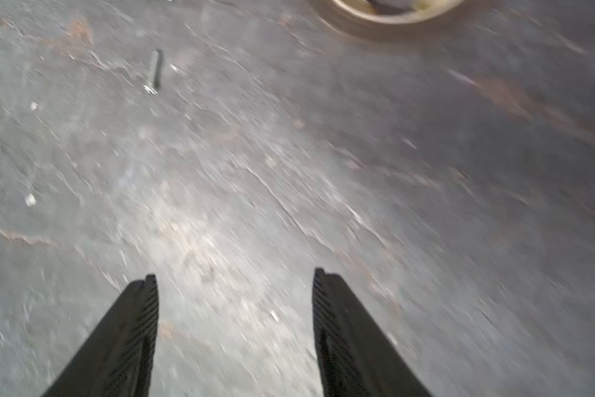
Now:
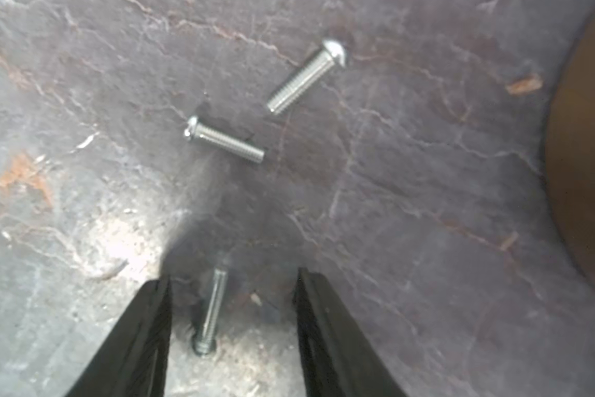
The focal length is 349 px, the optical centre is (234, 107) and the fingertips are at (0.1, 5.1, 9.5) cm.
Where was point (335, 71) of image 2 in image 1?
out of view
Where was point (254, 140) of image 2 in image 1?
out of view
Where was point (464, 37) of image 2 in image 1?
out of view
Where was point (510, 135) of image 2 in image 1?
out of view
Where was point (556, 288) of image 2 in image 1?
[310, 38]
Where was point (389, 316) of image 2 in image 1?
[234, 66]
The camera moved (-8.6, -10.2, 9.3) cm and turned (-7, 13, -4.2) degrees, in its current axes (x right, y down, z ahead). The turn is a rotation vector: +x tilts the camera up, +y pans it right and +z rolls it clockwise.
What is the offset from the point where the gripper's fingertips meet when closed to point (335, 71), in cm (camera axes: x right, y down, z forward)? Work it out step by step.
Same point in image 1: out of view, so can't triangulate
Estimated depth ≈ 9.4 cm
Right of the camera = (x - centre x) × depth / focal length = (335 - 234) × 9.4 / 349 = 2.7 cm
Down from the camera = (y - centre y) × depth / focal length = (71 - 107) × 9.4 / 349 = -1.0 cm
From the fingertips = (right, down, depth) - fingertips = (2.7, -1.0, 9.4) - (0.1, 5.1, 9.5) = (2.6, -6.1, -0.1) cm
If I closed now, would that point be between the fingertips? no
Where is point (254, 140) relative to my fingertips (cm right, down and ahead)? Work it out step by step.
Same point in image 1: out of view, so can't triangulate
Estimated depth ≈ 9.7 cm
Right of the camera = (x - centre x) × depth / focal length = (254 - 234) × 9.7 / 349 = 0.6 cm
Down from the camera = (y - centre y) × depth / focal length = (140 - 107) × 9.7 / 349 = 0.9 cm
From the fingertips = (right, down, depth) - fingertips = (0.6, 0.9, 9.7) - (0.1, 5.1, 9.5) = (0.5, -4.2, 0.2) cm
If I closed now, would that point be between the fingertips? no
